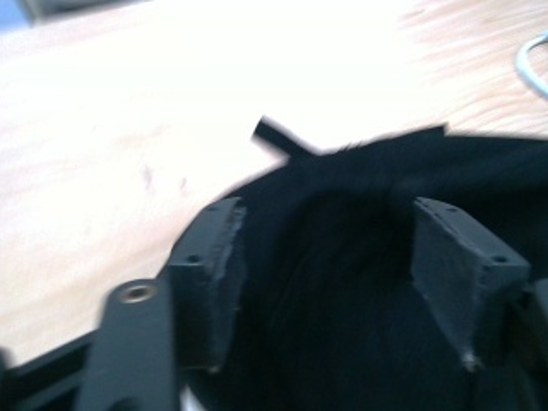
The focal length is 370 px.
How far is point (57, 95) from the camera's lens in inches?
12.52

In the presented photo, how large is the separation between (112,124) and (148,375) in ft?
0.92

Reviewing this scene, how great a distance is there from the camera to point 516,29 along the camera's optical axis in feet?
1.21

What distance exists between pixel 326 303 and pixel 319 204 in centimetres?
5.6

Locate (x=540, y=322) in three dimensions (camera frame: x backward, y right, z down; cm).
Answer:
(-5.8, 4.3, 1.9)

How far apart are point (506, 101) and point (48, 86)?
1.265 ft

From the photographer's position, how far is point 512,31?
36.4 centimetres

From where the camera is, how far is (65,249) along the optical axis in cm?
22.2

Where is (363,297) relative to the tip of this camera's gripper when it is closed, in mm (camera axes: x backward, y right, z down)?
(-71, 30, 43)

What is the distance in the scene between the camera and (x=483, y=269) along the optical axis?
6.8 centimetres

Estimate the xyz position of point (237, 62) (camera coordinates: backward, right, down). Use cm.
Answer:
(-34.2, -3.3, -13.1)

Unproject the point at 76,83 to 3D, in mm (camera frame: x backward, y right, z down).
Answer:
(-329, -172, -107)

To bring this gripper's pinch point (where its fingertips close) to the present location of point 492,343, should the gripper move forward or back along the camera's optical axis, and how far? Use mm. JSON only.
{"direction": "back", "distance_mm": 40}

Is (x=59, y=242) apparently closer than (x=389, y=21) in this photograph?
Yes

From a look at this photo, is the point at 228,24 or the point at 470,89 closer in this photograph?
the point at 470,89

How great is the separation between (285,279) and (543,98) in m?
0.28

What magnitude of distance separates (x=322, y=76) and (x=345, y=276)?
20.3cm

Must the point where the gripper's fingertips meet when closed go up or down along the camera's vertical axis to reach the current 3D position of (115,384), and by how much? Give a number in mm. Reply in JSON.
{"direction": "down", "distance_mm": 21}

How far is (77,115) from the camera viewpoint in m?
0.30

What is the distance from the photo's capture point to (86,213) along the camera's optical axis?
9.38 inches

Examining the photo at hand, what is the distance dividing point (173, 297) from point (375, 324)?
132 mm

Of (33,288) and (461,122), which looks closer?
(33,288)

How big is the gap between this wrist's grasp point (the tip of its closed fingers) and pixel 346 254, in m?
0.09

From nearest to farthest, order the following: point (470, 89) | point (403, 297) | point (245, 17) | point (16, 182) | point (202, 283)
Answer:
point (202, 283) → point (403, 297) → point (16, 182) → point (470, 89) → point (245, 17)

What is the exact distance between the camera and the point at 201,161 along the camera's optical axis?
26.3 centimetres

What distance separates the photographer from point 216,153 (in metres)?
0.27

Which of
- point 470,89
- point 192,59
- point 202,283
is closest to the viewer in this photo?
point 202,283
